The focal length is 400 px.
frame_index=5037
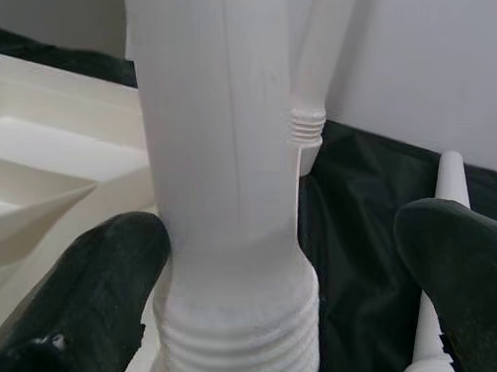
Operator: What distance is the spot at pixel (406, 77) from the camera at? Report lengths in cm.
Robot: Roughly 42 cm
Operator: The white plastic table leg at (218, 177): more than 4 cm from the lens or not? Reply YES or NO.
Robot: YES
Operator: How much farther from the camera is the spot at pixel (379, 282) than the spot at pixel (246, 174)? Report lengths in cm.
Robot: Roughly 17 cm
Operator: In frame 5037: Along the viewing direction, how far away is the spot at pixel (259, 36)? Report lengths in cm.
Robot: Roughly 8 cm
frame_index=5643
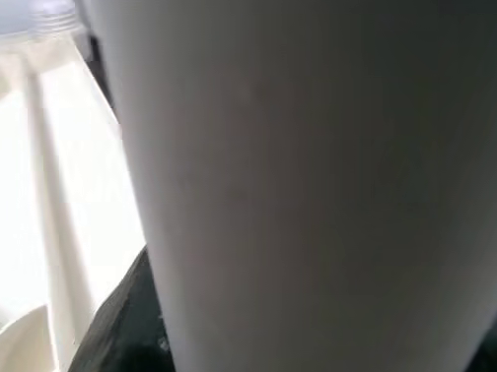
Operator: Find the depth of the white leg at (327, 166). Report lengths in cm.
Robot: Roughly 5 cm
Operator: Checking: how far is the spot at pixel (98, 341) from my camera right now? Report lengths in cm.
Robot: Roughly 6 cm
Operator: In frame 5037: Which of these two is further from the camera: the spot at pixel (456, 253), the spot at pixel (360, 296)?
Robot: The spot at pixel (360, 296)
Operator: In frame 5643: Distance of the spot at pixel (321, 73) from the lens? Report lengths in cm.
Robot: Roughly 4 cm
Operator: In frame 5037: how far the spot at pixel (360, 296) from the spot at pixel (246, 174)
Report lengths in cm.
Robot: Roughly 18 cm
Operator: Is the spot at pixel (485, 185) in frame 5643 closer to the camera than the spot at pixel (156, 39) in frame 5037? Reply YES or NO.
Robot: YES
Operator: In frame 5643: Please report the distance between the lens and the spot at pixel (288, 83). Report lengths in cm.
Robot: Roughly 4 cm
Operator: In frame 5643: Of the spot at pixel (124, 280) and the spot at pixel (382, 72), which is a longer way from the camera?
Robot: The spot at pixel (124, 280)
